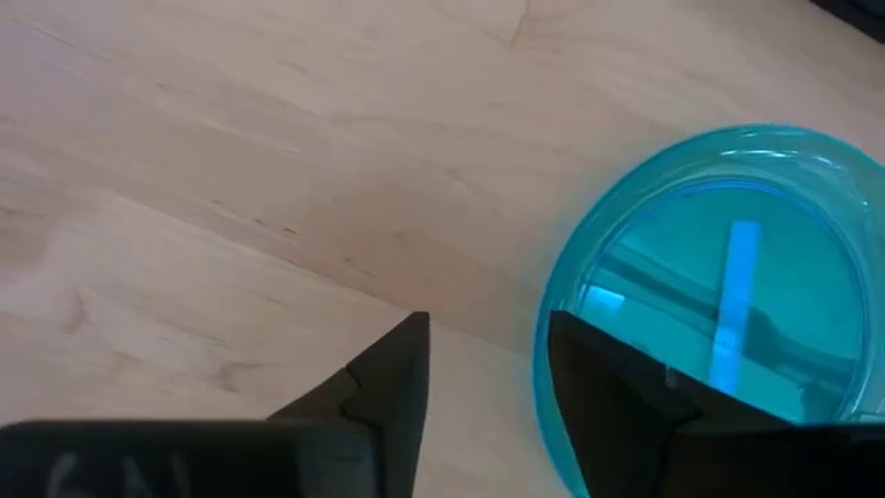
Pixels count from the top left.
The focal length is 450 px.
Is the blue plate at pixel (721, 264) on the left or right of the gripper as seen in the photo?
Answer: right
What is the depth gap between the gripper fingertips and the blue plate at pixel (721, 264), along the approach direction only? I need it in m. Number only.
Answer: 0.060
